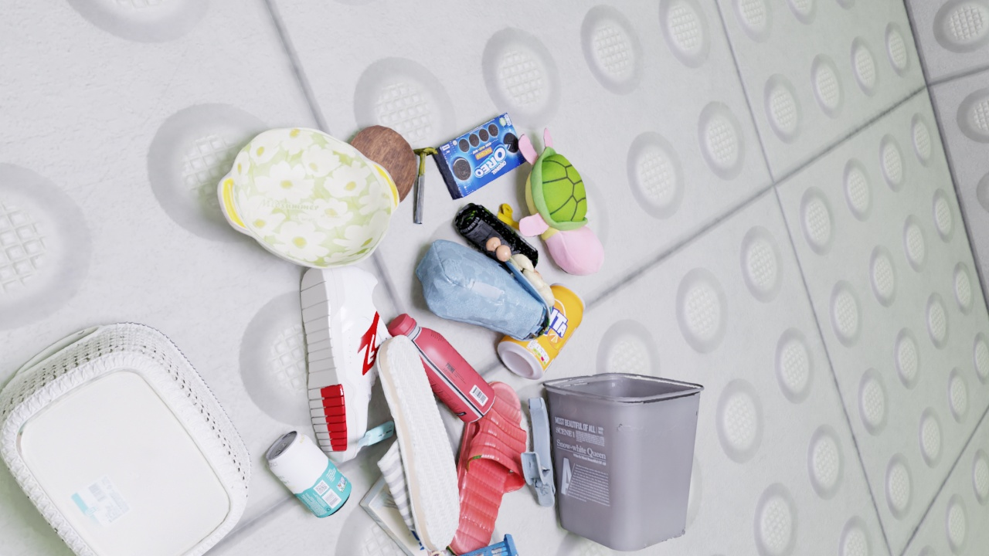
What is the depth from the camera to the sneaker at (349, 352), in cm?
87.1
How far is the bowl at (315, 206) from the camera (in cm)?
84.5
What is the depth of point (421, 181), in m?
0.972
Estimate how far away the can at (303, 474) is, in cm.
83.2
